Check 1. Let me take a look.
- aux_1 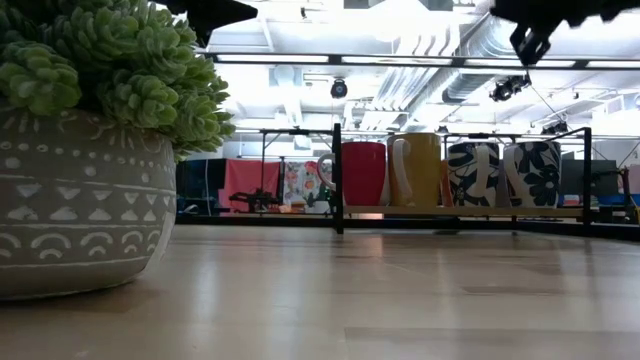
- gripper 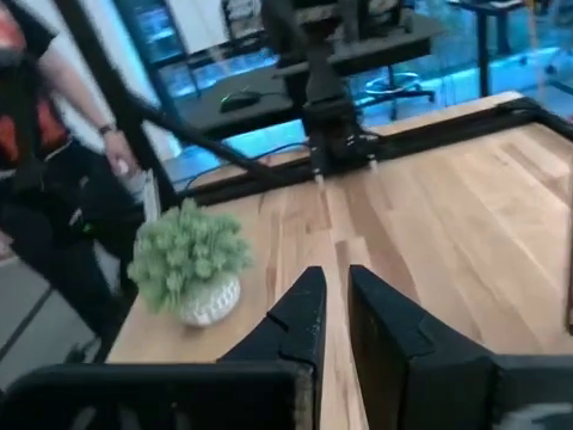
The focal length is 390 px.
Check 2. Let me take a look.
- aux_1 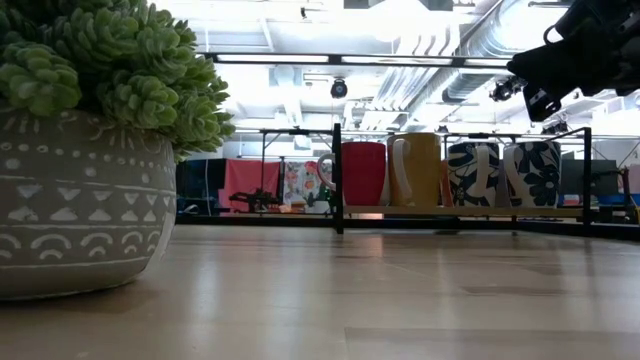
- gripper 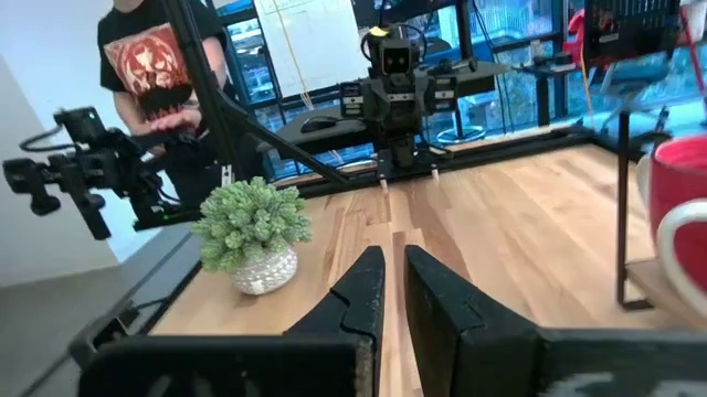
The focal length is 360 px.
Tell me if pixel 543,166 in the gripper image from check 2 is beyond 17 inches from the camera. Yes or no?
Yes
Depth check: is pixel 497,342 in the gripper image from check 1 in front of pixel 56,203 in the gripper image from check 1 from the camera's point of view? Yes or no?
Yes
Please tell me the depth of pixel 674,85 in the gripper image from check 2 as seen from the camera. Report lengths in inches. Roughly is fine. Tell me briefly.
Approximately 118 inches.
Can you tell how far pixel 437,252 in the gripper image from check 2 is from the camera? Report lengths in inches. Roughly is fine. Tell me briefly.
I'd say 19 inches.
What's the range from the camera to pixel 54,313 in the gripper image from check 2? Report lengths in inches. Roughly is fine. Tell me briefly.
Around 94 inches.
